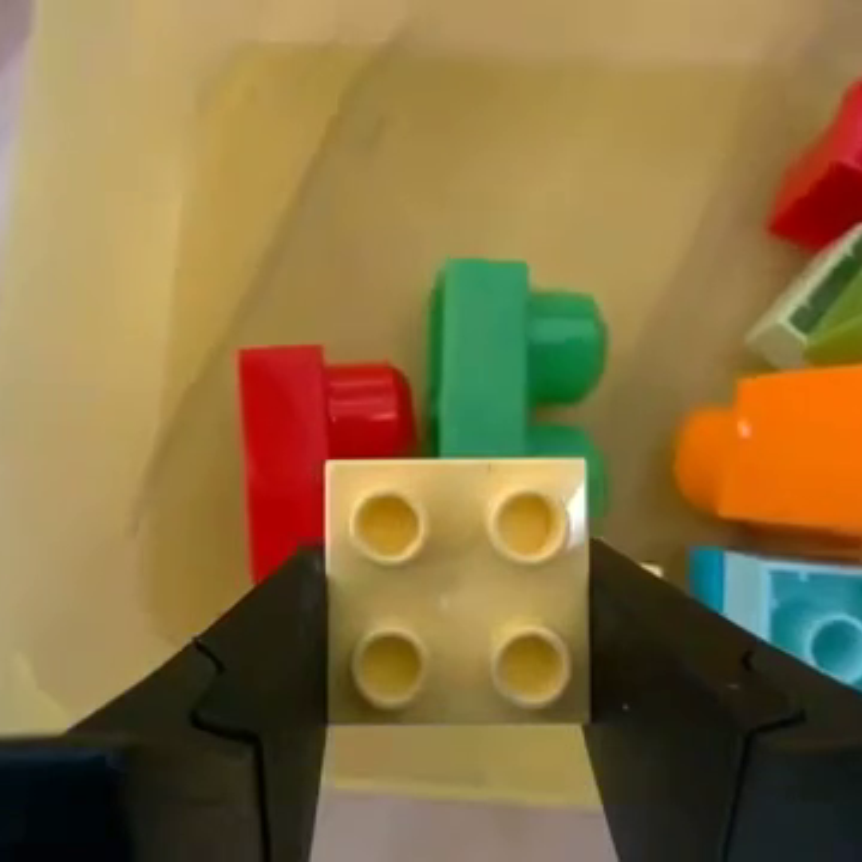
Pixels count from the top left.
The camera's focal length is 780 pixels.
Sweeping the gripper from the image's right edge toward its left edge, which object does it meet first, the red block seen at (317,432) or the pale yellow four-stud block seen at (460,587)?
A) the pale yellow four-stud block
B) the red block
Answer:
A
Sweeping a sheet leftward across the whole view, which ends up covered first: the pale yellow four-stud block seen at (460,587) or the red block seen at (317,432)?
A) the pale yellow four-stud block
B) the red block
Answer:
A
